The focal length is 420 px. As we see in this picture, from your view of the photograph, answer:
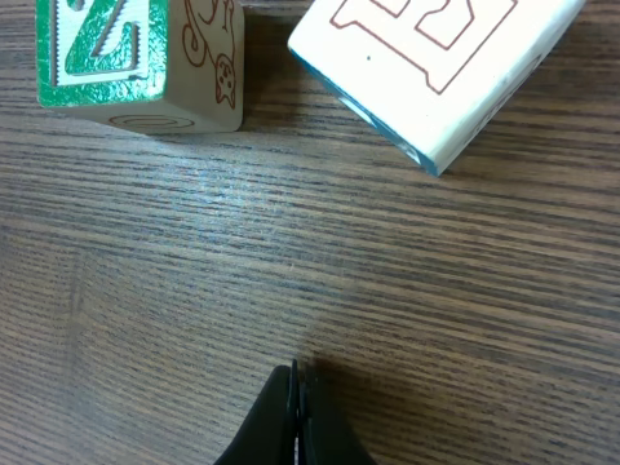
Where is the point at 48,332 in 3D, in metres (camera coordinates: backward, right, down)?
(-0.120, -0.077, 0.029)

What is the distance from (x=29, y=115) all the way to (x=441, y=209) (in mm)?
116

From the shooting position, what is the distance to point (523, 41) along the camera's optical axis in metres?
0.056

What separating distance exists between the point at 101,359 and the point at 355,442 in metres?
0.084

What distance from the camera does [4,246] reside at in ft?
0.404

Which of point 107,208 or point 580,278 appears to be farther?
point 107,208

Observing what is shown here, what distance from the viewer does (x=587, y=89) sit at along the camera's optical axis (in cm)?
7.9

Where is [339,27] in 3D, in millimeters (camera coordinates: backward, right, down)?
(-62, 4, -30)

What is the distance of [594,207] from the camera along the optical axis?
80 millimetres

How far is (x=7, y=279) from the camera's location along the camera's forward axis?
12.4 cm

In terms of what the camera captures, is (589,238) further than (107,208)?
No

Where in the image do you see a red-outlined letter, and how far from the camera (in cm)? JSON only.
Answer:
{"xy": [432, 65], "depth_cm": 5.9}

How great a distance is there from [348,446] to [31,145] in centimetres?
11.8

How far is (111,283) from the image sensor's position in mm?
112

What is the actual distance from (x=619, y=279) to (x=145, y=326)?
107 mm

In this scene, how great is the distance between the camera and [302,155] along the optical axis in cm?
9.5

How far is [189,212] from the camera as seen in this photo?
10.4 cm

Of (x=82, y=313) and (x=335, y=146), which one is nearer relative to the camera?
(x=335, y=146)
